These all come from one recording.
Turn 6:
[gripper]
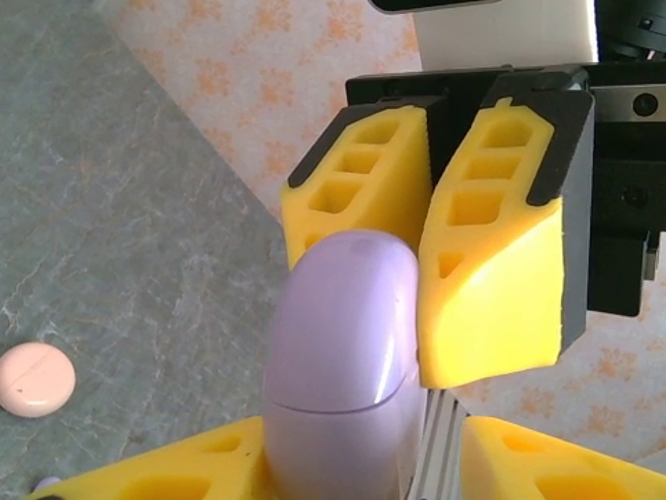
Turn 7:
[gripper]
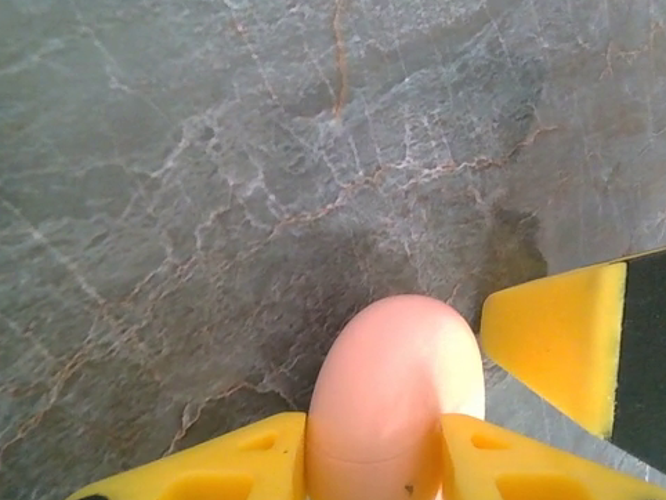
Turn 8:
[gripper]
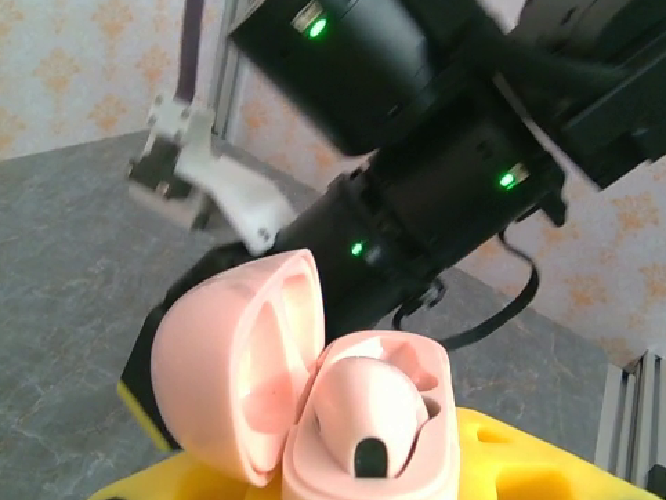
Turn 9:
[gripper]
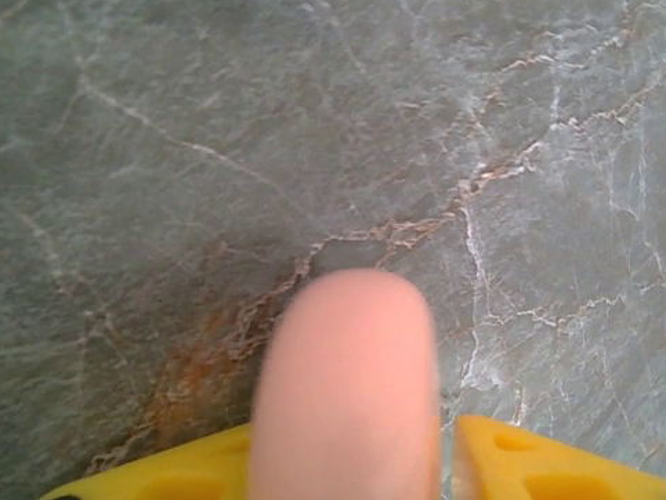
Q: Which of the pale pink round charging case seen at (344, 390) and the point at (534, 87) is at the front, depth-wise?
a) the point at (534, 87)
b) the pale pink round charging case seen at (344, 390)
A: b) the pale pink round charging case seen at (344, 390)
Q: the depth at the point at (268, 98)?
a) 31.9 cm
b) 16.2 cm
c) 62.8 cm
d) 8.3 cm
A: d) 8.3 cm
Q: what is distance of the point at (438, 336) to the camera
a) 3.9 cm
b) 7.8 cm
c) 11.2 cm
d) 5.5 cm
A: c) 11.2 cm
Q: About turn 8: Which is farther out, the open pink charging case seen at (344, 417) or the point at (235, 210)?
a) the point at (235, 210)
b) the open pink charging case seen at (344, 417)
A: a) the point at (235, 210)
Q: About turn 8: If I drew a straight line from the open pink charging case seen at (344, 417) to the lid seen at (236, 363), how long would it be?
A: 1.3 cm
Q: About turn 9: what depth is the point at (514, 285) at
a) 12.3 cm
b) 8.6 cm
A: a) 12.3 cm
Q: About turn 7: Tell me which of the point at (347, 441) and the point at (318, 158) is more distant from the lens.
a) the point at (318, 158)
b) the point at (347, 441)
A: a) the point at (318, 158)
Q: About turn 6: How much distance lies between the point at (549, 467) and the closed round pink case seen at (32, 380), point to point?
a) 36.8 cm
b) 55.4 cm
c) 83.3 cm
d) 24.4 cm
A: a) 36.8 cm
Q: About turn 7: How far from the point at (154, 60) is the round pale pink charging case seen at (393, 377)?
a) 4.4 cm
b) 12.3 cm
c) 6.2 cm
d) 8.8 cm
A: c) 6.2 cm
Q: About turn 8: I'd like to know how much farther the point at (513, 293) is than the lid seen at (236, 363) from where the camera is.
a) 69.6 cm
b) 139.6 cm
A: a) 69.6 cm
